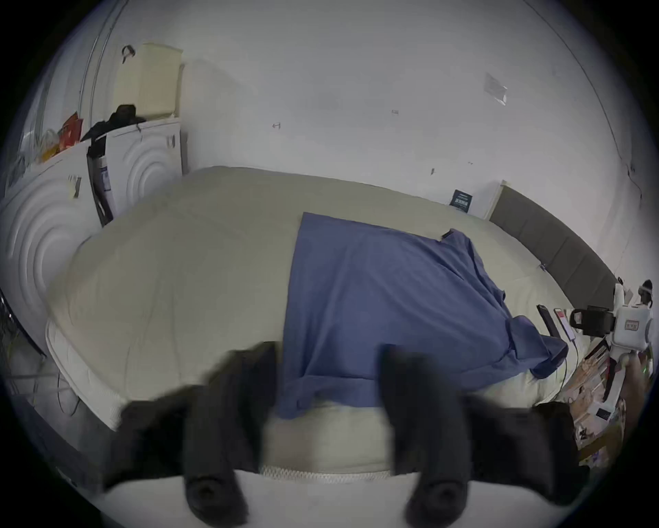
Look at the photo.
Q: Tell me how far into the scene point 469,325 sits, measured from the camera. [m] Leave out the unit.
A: 0.322
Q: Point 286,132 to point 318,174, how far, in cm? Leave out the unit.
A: 31.4
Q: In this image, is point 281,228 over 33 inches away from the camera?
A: No.
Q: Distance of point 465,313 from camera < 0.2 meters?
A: No.
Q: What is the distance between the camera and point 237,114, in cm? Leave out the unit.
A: 82.4
